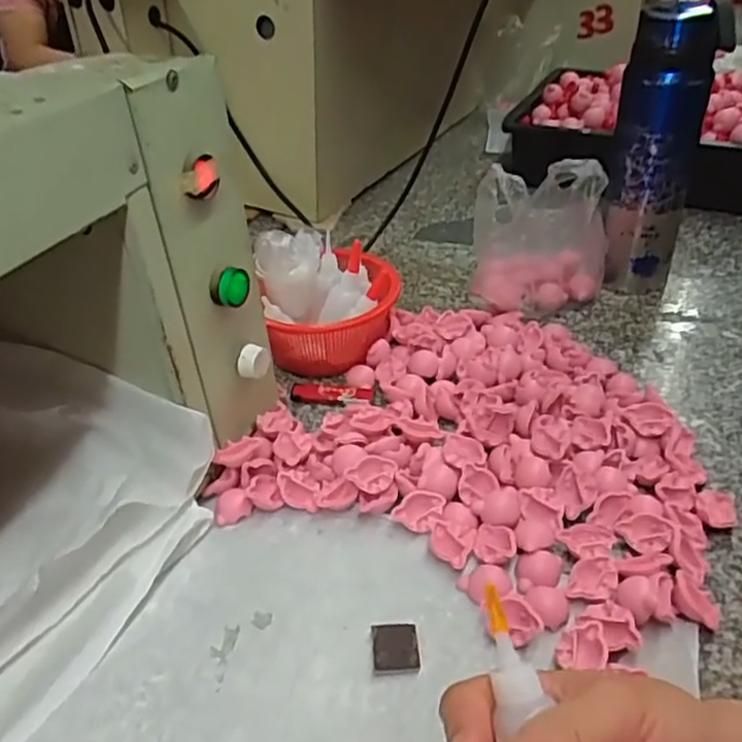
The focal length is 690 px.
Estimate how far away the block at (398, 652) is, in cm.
42.2
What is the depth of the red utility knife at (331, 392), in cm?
62.2
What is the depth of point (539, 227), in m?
0.652
